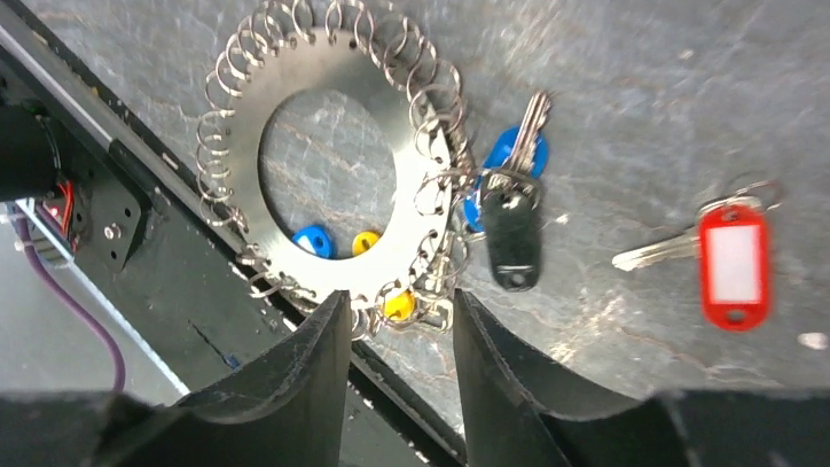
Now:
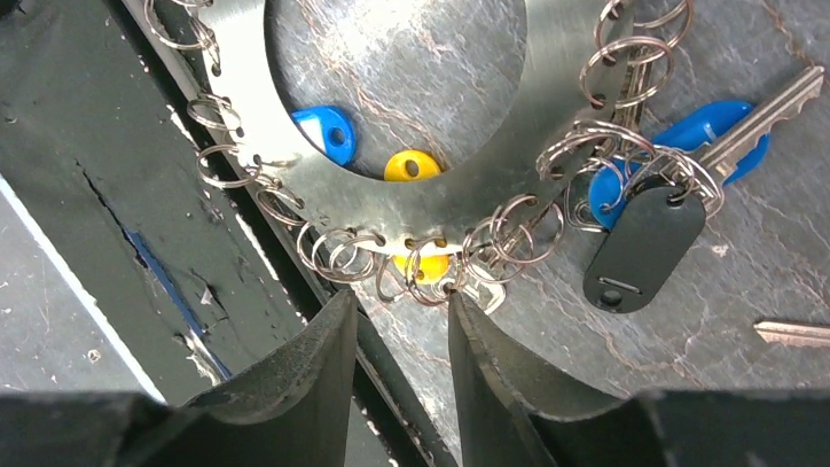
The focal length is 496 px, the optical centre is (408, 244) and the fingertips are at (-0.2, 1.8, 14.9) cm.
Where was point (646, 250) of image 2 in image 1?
[512, 238]
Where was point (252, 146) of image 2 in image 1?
[277, 267]
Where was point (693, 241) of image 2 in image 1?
[541, 220]
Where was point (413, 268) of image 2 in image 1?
[392, 310]
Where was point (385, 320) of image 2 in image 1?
[395, 359]
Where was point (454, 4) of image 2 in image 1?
[351, 140]
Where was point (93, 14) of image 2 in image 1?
[180, 226]
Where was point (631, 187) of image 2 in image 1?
[480, 202]
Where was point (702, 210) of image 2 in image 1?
[527, 198]
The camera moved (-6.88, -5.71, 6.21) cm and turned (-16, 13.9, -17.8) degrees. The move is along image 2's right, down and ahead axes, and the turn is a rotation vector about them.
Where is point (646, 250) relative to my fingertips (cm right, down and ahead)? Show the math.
Same point in image 1: (512, 238)
Lens distortion: small
With the camera's turn undone = (512, 238) rotated by (16, -13.9, 17.8) degrees = (412, 113)
Shift in x = 412 - 646 = -234 px
Pixels from centre = 412 - 408 = 4 px
Depth = (focal length × move right - pixels from centre × move ahead) / shift = (496 × (-6.88) - 4 × 6.21) / (-234) = (-3412.48 - 24.84) / (-234) = -3437.32 / (-234) = 14.7 cm
Right of the camera = (x - centre x) × depth / focal length = (646 - 408) × 14.7 / 496 = 7.1 cm
Down from the camera = (y - centre y) × depth / focal length = (250 - 244) × 14.7 / 496 = 0.2 cm
Offset = (right, down, depth) - fingertips = (7.1, 0.2, 14.7) - (-0.2, 1.8, 14.9) = (7.3, -1.6, -0.2) cm
Is that point where the fingertips would close? no
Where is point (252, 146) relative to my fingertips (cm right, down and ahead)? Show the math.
Same point in image 1: (277, 267)
Lens distortion: small
With the camera's turn undone = (277, 267) rotated by (16, -13.9, 17.8) degrees = (152, 54)
Shift in x = 152 - 252 = -100 px
Pixels from centre = 152 - 408 = -256 px
Depth = (focal length × move right - pixels from centre × move ahead) / shift = (496 × (-6.88) - (-256) × 6.21) / (-100) = (-3412.48 - (-1589.76)) / (-100) = -1822.72 / (-100) = 18.2 cm
Right of the camera = (x - centre x) × depth / focal length = (252 - 408) × 18.2 / 496 = -5.7 cm
Down from the camera = (y - centre y) × depth / focal length = (146 - 244) × 18.2 / 496 = -3.6 cm
Offset = (right, down, depth) - fingertips = (-5.7, -3.6, 18.2) - (-0.2, 1.8, 14.9) = (-5.5, -5.4, 3.3) cm
Is that point where the fingertips would close? no
